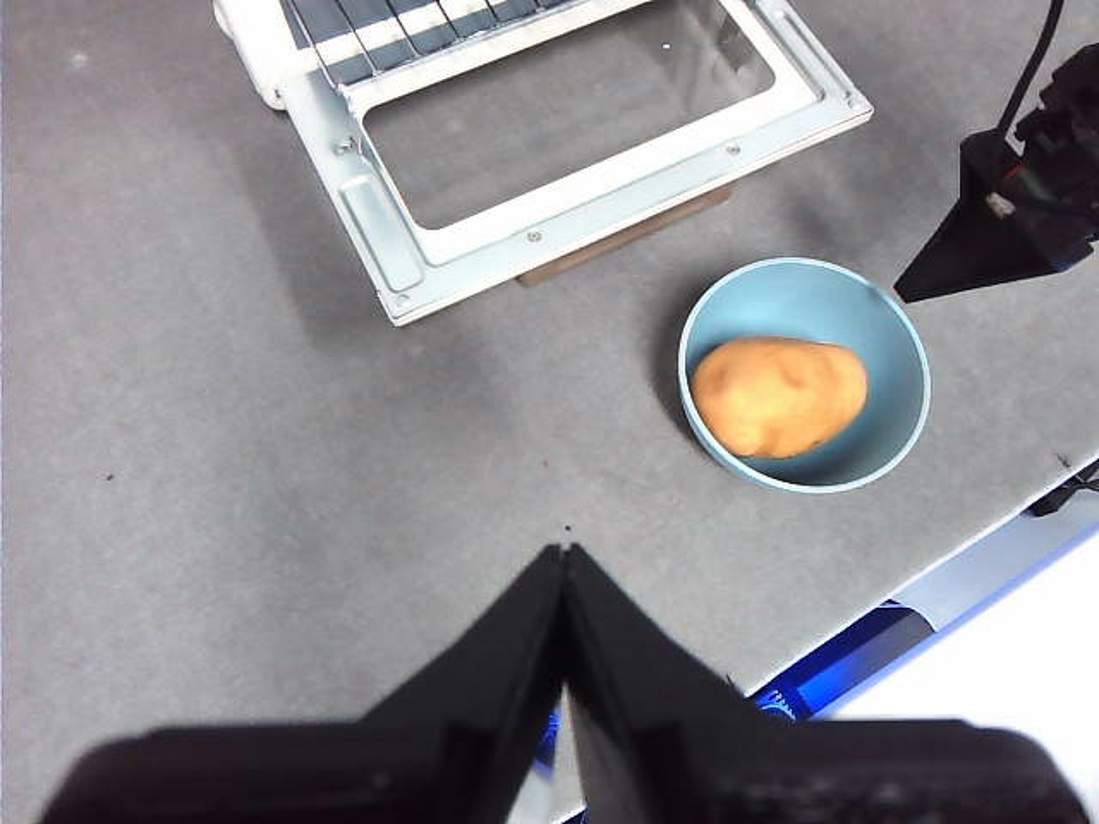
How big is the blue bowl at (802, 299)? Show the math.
True size ~ 11.8 cm
Opposite edges: (679, 375), (929, 375)
Size in pixels = 929 - 679 = 250 px
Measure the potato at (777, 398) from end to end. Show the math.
True size ~ 8.3 cm
Opposite edges: (694, 398), (864, 398)
Size in pixels = 864 - 694 = 170 px
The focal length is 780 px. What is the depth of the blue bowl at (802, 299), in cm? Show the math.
Distance from the camera = focal length * true size / size in pixels = 780 * 11.8 / 250 = 36.8 cm
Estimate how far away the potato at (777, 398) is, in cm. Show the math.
Distance from the camera = focal length * true size / size in pixels = 780 * 8.3 / 170 = 38.1 cm
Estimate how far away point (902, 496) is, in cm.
41.4
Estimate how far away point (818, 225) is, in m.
0.465
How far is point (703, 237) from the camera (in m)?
0.459
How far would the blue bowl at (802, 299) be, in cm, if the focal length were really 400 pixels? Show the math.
Distance from the camera = focal length * true size / size in pixels = 400 * 11.8 / 250 = 18.9 cm
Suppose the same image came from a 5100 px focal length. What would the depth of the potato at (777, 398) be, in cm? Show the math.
Distance from the camera = focal length * true size / size in pixels = 5100 * 8.3 / 170 = 249.0 cm
